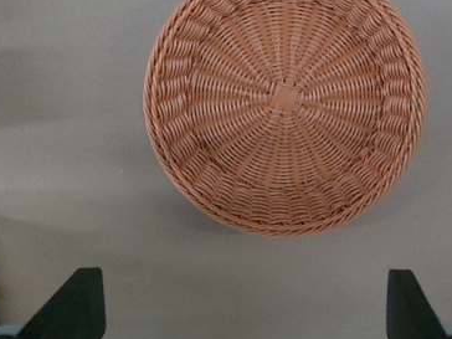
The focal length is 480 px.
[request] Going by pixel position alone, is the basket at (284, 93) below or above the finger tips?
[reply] above
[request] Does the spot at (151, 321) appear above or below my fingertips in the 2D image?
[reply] below
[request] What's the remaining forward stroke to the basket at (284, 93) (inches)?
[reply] about 15.1 in
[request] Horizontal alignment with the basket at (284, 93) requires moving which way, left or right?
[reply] right
